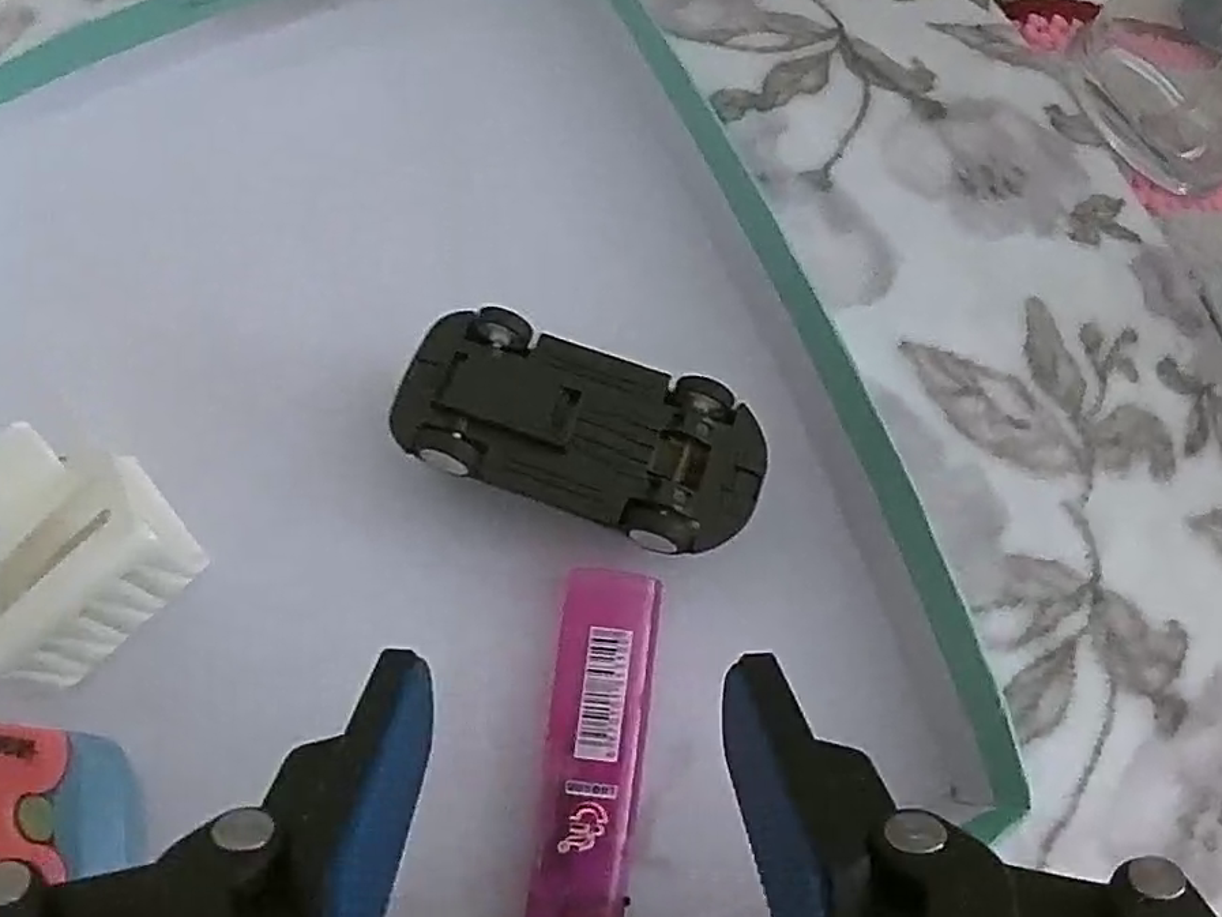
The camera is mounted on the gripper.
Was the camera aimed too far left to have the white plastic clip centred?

no

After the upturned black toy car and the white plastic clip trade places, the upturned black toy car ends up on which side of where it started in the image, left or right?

left

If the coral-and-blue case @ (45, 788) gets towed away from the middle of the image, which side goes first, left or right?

left

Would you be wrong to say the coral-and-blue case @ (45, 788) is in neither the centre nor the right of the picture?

no

